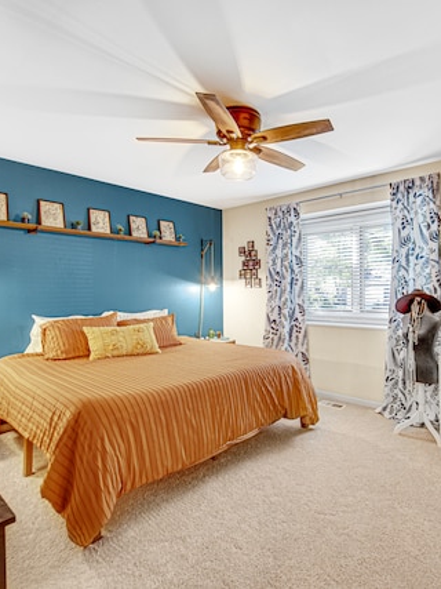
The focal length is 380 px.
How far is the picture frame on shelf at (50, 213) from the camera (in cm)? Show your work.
Edge pixels: (51, 200), (51, 227)
True span ≈ 26.2 cm
Apparent span = 227 - 200 = 27 px
Depth = focal length × true span / apparent span = 380 × 26.2 / 27 = 368.7 cm
